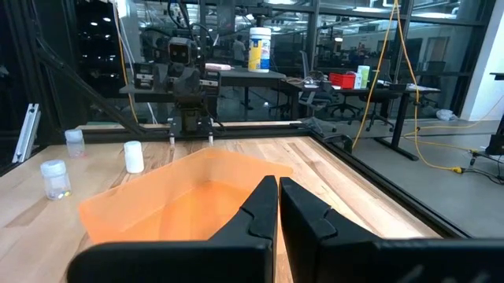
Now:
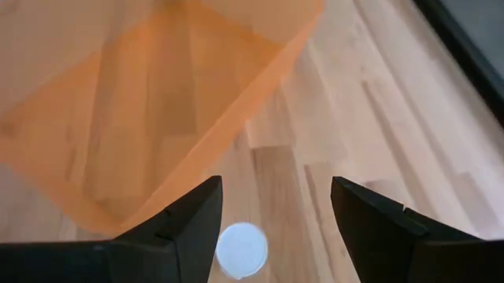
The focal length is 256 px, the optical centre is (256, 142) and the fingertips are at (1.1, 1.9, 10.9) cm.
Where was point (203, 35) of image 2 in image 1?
[224, 197]
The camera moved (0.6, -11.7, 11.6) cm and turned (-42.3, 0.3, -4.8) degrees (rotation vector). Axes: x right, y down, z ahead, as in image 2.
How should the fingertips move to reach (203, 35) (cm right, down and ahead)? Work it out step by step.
In image 1: (224, 197)
Lens distortion: small
Without the rotation = (224, 197) rotated by (42.3, -0.3, 4.8) degrees = (222, -10)
Shift in y = -10 − 35 = -45 px
Pixels from centre = -10 − 142 = -152 px
Depth = (focal length × move down − pixels from centre × move ahead) ÷ shift = (256 × (-11.7) − (-152) × 11.6) ÷ (-45) = (-2995.2 − (-1763.2)) ÷ (-45) = -1232 ÷ (-45) = 27.4 cm
Right of the camera = (x − centre x) × depth ÷ focal length = (203 − 256) × 27.4 ÷ 256 = -5.7 cm
Down from the camera = (y − centre y) × depth ÷ focal length = (35 − 142) × 27.4 ÷ 256 = -11.5 cm
From the fingertips = (right, down, depth) − fingertips = (-5.7, -11.5, 27.4) − (1.1, 1.9, 10.9) = (-6.8, -13.4, 16.5) cm
Would closing now pinch that exact spot? no
